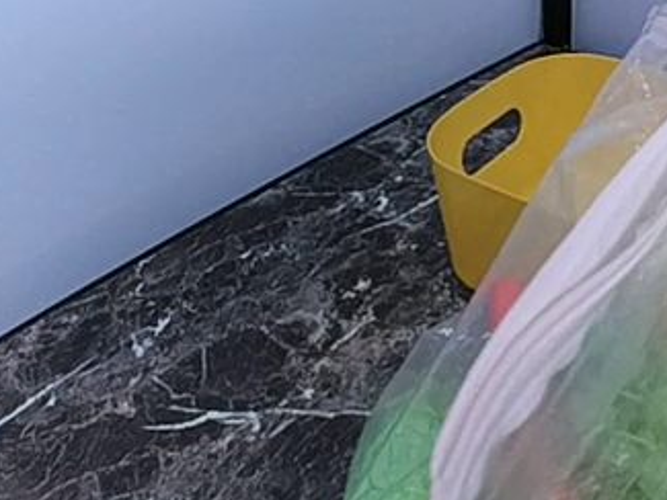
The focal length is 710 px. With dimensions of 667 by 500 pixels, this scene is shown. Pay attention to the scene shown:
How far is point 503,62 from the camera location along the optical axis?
843 mm

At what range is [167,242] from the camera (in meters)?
0.65

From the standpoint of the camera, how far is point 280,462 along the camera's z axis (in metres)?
0.42

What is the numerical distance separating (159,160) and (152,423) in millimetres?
251

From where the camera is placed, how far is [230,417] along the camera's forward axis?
1.490 ft

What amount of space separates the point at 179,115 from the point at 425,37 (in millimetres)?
303

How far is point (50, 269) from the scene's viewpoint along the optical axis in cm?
58.6

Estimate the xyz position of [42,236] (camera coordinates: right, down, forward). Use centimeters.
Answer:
(-25.0, -0.8, 57.1)

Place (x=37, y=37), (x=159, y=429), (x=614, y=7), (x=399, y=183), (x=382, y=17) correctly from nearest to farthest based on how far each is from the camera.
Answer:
(x=159, y=429) < (x=37, y=37) < (x=399, y=183) < (x=382, y=17) < (x=614, y=7)

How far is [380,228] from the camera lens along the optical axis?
58.9 centimetres

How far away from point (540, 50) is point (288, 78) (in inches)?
13.68

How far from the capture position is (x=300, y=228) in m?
0.60

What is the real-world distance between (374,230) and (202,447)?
0.24 meters

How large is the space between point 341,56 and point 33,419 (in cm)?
44.7

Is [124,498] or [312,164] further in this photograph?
[312,164]

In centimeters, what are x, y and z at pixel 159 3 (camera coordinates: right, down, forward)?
(-14.9, -20.2, 55.2)

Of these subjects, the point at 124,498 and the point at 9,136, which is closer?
the point at 124,498

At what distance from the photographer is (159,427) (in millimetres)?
455

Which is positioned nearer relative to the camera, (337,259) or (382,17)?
(337,259)

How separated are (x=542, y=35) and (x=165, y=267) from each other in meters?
0.60

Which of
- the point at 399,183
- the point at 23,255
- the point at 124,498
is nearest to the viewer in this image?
the point at 124,498

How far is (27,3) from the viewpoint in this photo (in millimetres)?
483

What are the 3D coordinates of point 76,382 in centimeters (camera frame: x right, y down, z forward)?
(-19.2, 9.9, 49.9)
